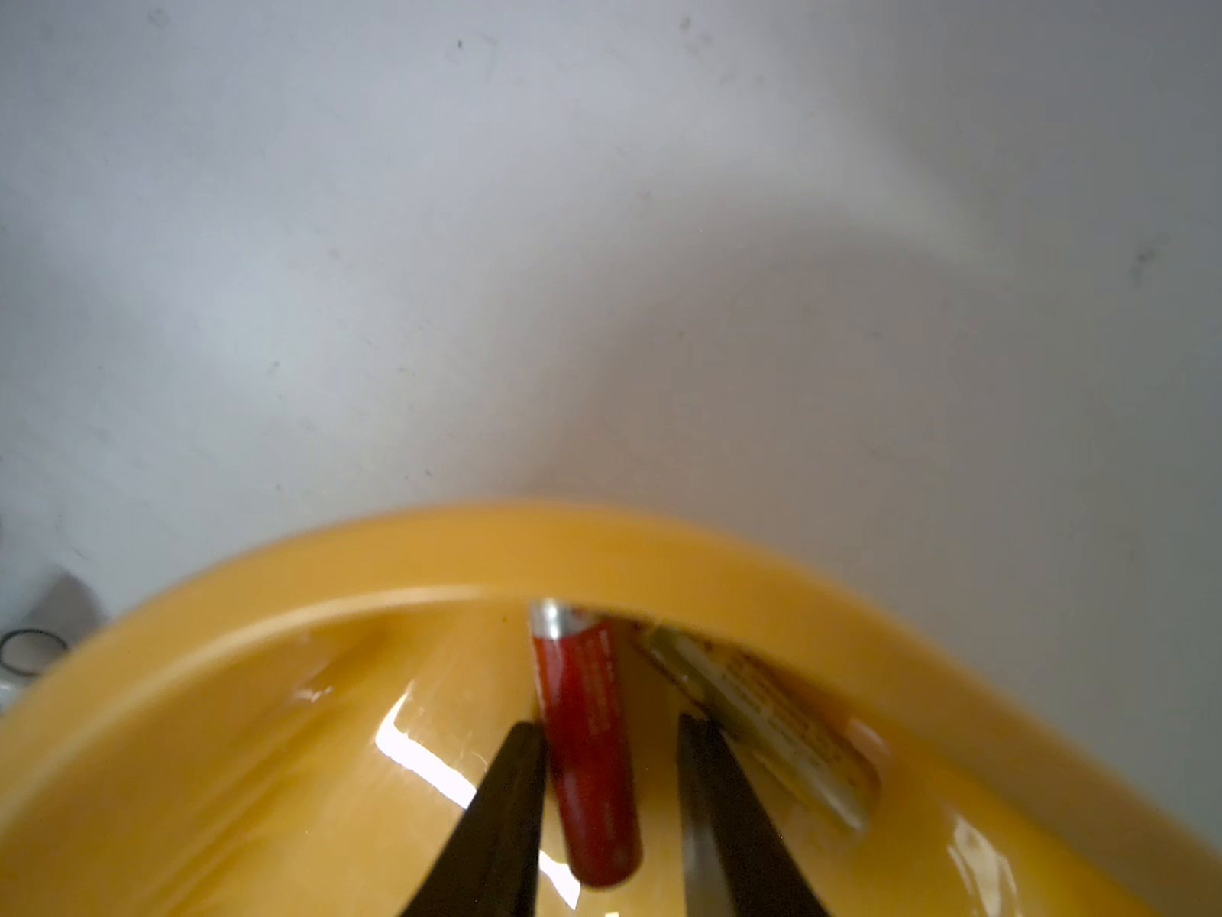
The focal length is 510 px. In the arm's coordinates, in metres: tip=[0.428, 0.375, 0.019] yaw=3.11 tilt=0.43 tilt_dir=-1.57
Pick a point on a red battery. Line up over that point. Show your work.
Red battery: pixel (586, 755)
Going straight down, the gripper lands at: (605, 749)
Error right in the image: about -0.003 m
Error up in the image: about 0.006 m
Image right, in the arm's axes = (cos(yaw), sin(yaw)) = (cos(3.11), sin(3.11)) = (-1.000, 0.032)
Image up, in the arm's axes = (-sin(yaw), cos(yaw)) = (-0.032, -1.000)
Move = error right * image right + error up * image up = -0.003 * (-1.000, 0.032) + 0.006 * (-0.032, -1.000) = (0.003, -0.006) m
New position = tip + move = (0.428, 0.375) + (0.003, -0.006) = (0.431, 0.369) m
Distance to move = sqrt(0.003^2 + (-0.006)^2) = 0.007 m
Already lined up (within 0.02 m)? 0.007 < 0.02, so yes
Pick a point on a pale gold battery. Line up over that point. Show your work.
Pale gold battery: pixel (768, 714)
Going straight down, the gripper lands at: (605, 749)
Error right in the image: about 0.028 m
Error up in the image: about 0.011 m
Image right, in the arm's axes = (cos(yaw), sin(yaw)) = (cos(3.11), sin(3.11)) = (-1.000, 0.032)
Image up, in the arm's axes = (-sin(yaw), cos(yaw)) = (-0.032, -1.000)
Move = error right * image right + error up * image up = 0.028 * (-1.000, 0.032) + 0.011 * (-0.032, -1.000) = (-0.028, -0.010) m
New position = tip + move = (0.428, 0.375) + (-0.028, -0.010) = (0.400, 0.365) m
Distance to move = sqrt((-0.028)^2 + (-0.010)^2) = 0.030 m
Already lined up (within 0.02 m)? 0.030 >= 0.02, so no
